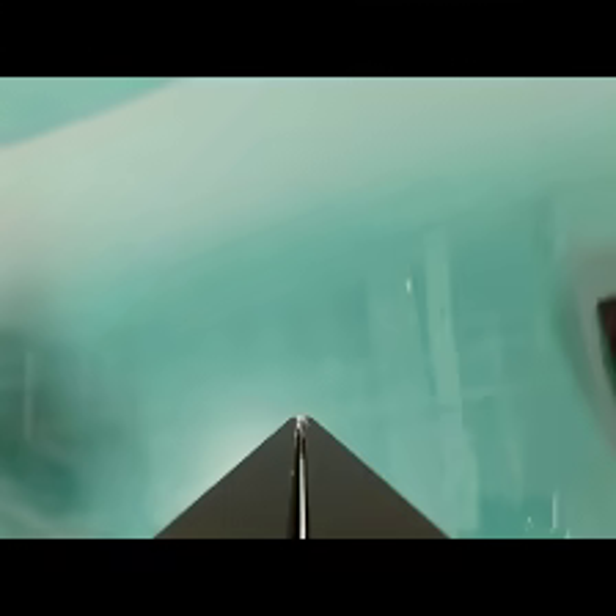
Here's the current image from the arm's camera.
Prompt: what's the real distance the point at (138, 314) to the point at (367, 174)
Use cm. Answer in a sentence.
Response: The distance from the point at (138, 314) to the point at (367, 174) is 25.0 centimeters.

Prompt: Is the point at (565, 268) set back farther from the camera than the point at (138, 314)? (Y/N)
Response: N.

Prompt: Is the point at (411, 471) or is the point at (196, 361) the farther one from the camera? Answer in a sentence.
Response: Between the point at (411, 471) and the point at (196, 361), the greater distance from the camera belongs to the point at (196, 361).

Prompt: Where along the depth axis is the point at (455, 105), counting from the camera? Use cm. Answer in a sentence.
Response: The z-distance from the camera to the point at (455, 105) is 54.5 centimeters.

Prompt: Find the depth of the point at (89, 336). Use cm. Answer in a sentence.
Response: Relative to the camera, the point at (89, 336) sits at a depth of 62.2 centimeters.

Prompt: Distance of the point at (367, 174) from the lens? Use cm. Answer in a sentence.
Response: In camera coordinates, the point at (367, 174) has a depth of 55.9 centimeters.

